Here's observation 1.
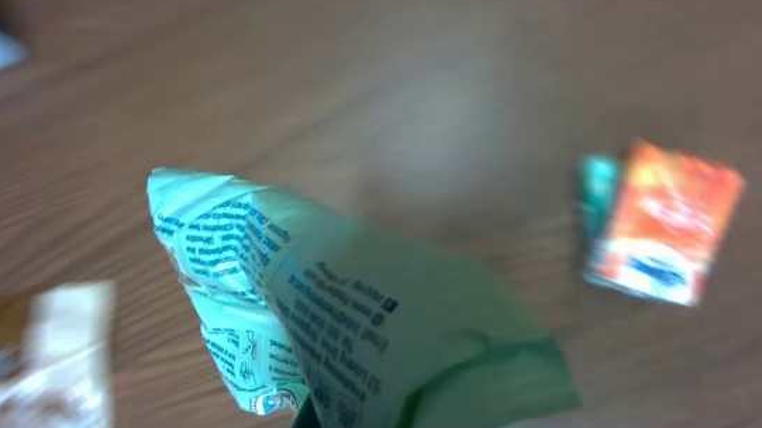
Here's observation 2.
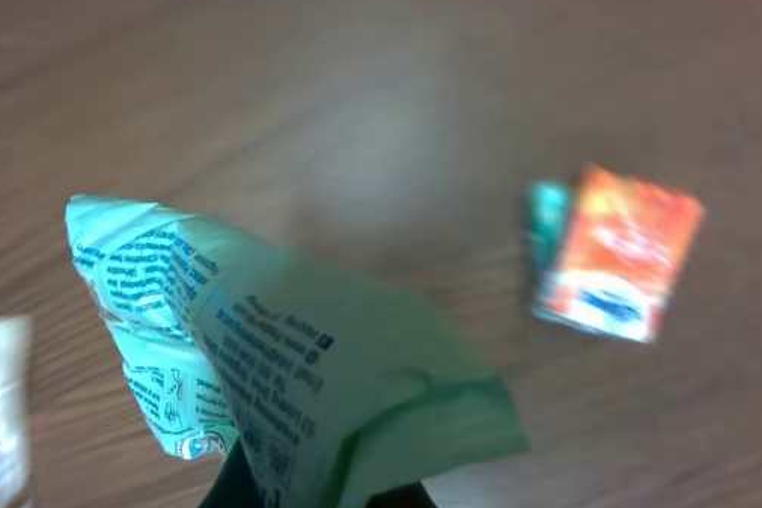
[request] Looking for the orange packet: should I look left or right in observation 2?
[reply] right
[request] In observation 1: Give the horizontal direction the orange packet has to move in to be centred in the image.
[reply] left
